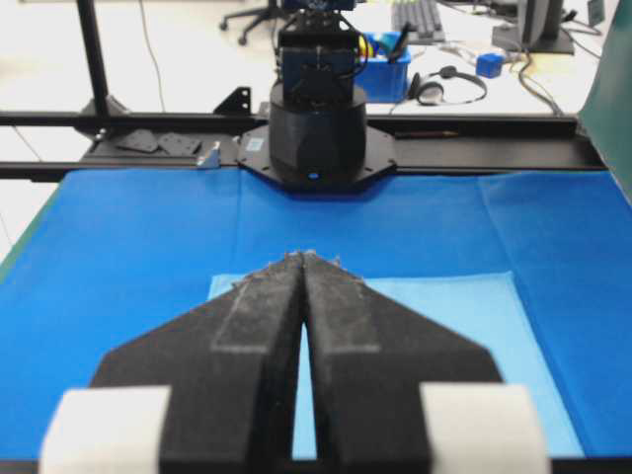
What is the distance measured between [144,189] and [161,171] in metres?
0.053

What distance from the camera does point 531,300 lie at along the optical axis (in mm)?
609

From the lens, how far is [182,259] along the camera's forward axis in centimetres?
66.5

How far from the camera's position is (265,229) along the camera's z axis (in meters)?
0.713

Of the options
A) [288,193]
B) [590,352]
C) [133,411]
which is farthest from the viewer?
[288,193]

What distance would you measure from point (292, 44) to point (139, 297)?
31.8 cm

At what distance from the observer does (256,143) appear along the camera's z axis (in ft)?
2.829

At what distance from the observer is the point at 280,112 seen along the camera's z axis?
75.9 centimetres

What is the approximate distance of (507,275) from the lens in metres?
0.643

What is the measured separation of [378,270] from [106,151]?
0.450 m

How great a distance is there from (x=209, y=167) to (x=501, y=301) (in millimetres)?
422

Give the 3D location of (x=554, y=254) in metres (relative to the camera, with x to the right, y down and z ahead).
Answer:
(0.256, 0.009, 0.678)

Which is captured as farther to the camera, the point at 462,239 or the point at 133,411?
the point at 462,239

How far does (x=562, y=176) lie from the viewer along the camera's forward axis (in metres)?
0.836

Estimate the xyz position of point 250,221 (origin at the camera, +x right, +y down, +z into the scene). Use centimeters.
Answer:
(-7.0, -2.8, 72.7)

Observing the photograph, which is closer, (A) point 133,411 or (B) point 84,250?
(A) point 133,411

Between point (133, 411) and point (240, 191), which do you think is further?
point (240, 191)

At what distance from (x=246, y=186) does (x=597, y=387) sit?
461 millimetres

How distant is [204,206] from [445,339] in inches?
26.91

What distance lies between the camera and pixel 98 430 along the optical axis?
7.7cm

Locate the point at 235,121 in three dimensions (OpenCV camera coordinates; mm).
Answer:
(-112, -181, 936)

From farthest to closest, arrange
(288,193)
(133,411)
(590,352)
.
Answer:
1. (288,193)
2. (590,352)
3. (133,411)

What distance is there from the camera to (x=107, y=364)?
3.25 inches
